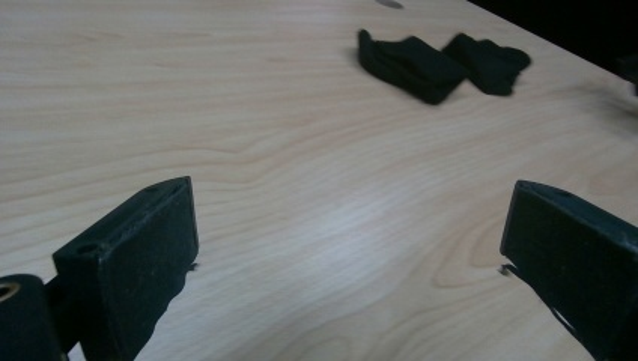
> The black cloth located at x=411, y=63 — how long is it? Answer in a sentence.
Lengthwise, the black cloth located at x=411, y=63 comes in at around 10 cm.
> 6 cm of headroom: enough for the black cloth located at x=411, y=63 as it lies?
yes
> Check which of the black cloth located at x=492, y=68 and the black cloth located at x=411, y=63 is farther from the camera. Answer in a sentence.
Between the black cloth located at x=492, y=68 and the black cloth located at x=411, y=63, the greater distance from the camera belongs to the black cloth located at x=492, y=68.
